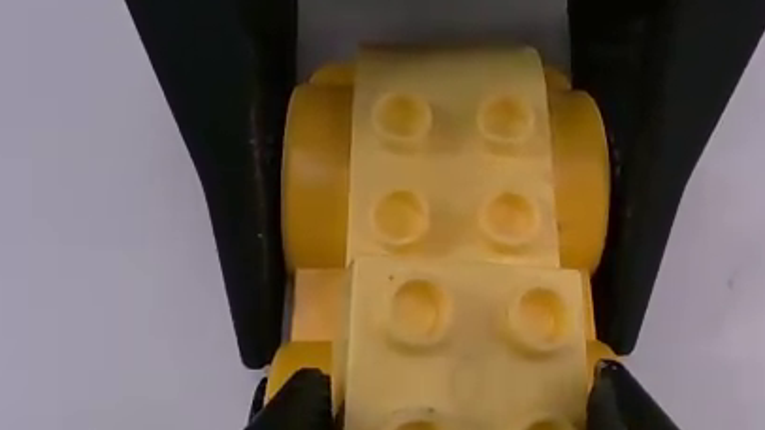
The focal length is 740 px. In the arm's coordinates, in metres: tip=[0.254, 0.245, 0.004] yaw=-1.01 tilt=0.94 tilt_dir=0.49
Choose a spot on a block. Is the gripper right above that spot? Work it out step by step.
Block: at (460, 368)
Where the gripper would land: (458, 408)
Offset right in the image ≈ 0.000 m
Offset up in the image ≈ 0.004 m
Image right, in the arm's axes = (cos(yaw), sin(yaw)) = (cos(-1.01), sin(-1.01)) = (0.532, -0.847)
Image up, in the arm's axes = (-sin(yaw), cos(yaw)) = (0.847, 0.532)
Move = offset right * image right + offset up * image up = 0.000 * (0.532, -0.847) + 0.004 * (0.847, 0.532) = (0.003, 0.002) m
Target = tip + move = (0.254, 0.245) + (0.003, 0.002) = (0.257, 0.247) m
Distance to move = sqrt(0.003^2 + 0.002^2) = 0.004 m
Lined up (within 0.02 m)? 0.004 < 0.02, so yes
